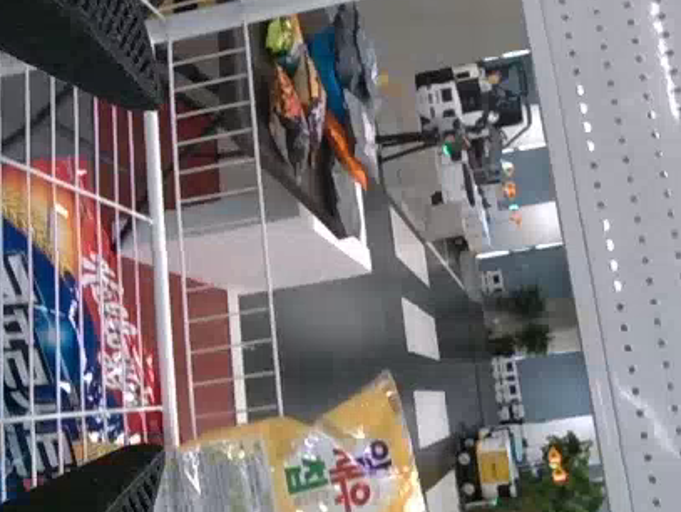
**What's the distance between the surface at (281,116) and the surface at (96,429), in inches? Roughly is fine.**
39

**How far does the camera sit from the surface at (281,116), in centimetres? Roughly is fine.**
141

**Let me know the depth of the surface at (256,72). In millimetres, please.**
1407

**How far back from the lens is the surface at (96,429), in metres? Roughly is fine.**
0.51

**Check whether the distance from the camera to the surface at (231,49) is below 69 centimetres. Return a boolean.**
False

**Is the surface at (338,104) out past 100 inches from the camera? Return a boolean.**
False

